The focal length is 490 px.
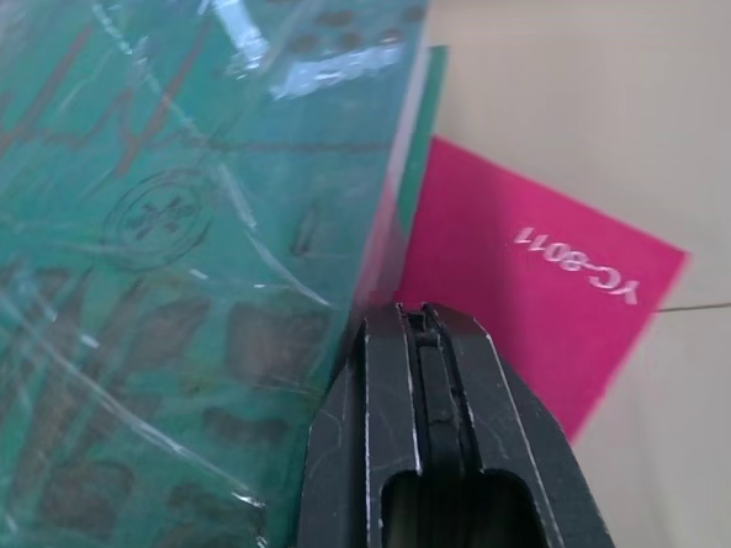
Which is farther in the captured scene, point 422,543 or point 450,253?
point 450,253

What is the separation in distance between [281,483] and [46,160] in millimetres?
114

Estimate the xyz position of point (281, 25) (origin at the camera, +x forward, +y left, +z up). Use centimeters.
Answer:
(12.9, 2.2, 6.7)

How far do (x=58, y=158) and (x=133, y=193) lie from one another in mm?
32

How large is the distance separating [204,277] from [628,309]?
0.297 feet

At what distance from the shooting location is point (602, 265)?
0.354 feet

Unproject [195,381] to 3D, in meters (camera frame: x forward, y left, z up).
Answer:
(0.094, 0.033, -0.021)

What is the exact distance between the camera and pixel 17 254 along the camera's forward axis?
0.396 ft

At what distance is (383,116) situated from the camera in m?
0.113

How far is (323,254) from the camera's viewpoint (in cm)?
10.0

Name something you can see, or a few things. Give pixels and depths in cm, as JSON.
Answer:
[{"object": "teal cover", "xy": [160, 257], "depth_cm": 10.9}, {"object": "pink cover", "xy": [535, 278], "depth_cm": 11.0}]

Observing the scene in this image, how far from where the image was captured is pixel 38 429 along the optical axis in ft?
0.320

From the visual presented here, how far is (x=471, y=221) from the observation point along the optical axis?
0.383 ft

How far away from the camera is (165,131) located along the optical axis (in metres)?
0.126

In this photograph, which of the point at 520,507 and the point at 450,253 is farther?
the point at 450,253

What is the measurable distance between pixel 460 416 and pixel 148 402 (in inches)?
2.46

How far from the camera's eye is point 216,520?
0.079m

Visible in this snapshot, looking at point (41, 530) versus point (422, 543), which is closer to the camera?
point (422, 543)
